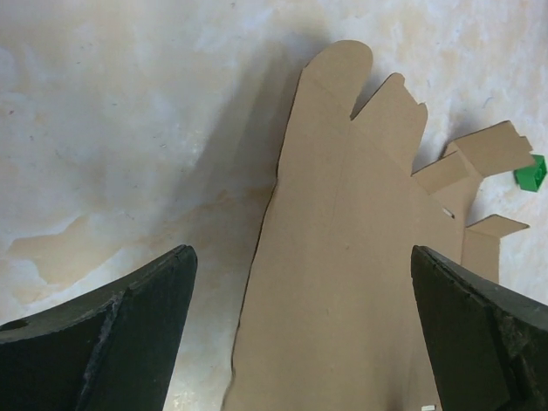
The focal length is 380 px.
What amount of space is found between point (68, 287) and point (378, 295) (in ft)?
0.661

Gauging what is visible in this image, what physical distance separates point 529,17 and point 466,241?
24.3 centimetres

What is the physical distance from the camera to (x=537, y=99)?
1.388 ft

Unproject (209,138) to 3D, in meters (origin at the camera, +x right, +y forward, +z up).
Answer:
(-0.034, 0.203, 0.036)

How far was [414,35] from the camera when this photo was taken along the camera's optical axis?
277mm

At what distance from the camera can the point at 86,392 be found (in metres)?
0.078

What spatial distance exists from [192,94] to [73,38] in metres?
0.054

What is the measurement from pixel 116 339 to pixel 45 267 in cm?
10.5

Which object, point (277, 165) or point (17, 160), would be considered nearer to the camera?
point (17, 160)

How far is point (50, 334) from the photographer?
0.225ft

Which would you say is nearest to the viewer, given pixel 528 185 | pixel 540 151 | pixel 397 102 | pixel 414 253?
pixel 414 253

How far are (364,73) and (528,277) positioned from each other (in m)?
0.481

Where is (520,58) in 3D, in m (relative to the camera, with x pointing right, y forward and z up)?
(0.261, 0.378, 0.155)

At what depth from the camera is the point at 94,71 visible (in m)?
0.167

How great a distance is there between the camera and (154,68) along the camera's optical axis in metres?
0.181

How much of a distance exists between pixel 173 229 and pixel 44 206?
0.193 feet

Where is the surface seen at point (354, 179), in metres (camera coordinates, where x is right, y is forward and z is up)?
(0.054, 0.249, 0.017)

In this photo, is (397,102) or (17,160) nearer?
(17,160)

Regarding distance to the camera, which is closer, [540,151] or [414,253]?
[414,253]

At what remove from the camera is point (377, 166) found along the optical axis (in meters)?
0.263

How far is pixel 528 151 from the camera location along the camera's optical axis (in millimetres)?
316

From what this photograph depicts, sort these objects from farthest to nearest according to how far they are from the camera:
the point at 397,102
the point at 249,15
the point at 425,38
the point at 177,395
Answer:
the point at 425,38
the point at 397,102
the point at 177,395
the point at 249,15

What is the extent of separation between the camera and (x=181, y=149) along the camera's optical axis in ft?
0.643
